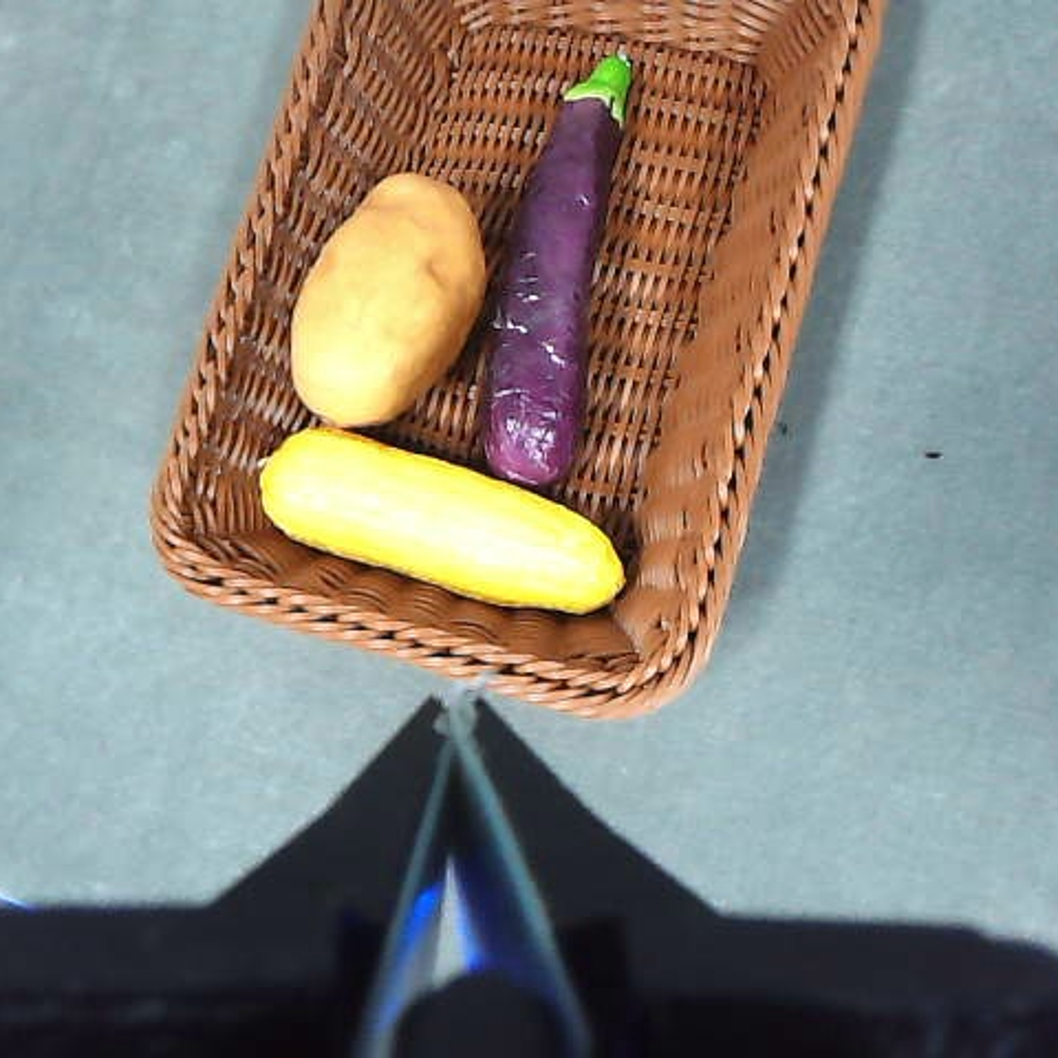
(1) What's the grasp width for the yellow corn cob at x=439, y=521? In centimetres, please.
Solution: ~4 centimetres
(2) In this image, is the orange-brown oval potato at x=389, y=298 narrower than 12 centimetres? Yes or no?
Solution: yes
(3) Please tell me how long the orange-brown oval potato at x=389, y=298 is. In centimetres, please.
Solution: ~9 centimetres
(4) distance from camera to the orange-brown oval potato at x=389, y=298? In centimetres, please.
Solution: ~33 centimetres
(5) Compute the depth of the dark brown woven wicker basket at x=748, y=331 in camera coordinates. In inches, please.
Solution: ~13 inches
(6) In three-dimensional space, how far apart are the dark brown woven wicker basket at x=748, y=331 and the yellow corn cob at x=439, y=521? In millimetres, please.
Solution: ~118 millimetres
